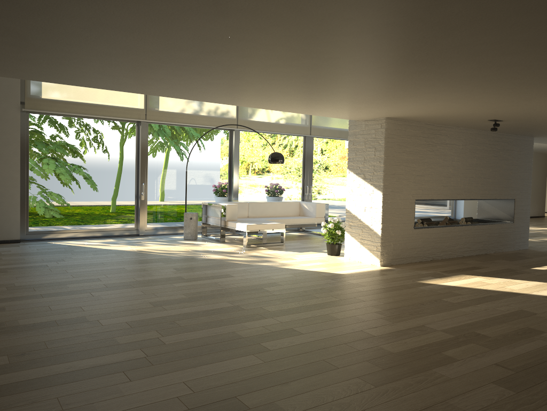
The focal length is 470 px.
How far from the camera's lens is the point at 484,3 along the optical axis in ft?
7.11

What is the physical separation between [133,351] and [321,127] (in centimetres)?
838

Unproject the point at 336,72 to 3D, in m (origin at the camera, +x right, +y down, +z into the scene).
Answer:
(0.48, -0.98, 3.65)

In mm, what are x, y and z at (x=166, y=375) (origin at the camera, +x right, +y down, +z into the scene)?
(-605, 995, 2675)

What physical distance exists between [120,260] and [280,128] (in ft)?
16.6

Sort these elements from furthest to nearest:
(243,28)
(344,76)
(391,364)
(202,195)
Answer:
1. (202,195)
2. (344,76)
3. (391,364)
4. (243,28)

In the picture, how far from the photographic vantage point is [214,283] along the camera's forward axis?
499 cm

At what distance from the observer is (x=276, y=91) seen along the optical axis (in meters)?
4.54

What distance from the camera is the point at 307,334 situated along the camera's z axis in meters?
3.46

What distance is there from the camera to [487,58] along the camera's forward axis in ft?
10.3

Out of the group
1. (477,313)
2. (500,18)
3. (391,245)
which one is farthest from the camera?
(391,245)

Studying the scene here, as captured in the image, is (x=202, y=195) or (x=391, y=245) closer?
(x=391, y=245)

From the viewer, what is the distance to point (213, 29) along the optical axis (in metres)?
2.66

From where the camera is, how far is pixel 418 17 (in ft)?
7.82

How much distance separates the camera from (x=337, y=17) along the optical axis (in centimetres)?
242

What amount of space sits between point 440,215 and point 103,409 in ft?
42.0

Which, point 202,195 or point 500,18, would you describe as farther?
point 202,195

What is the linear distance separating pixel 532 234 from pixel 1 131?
10.9m

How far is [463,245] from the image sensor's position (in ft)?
23.8

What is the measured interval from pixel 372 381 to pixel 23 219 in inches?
267

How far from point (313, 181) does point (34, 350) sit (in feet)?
27.1

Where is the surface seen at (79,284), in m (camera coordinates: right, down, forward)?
(-1.96, 0.86, 4.81)
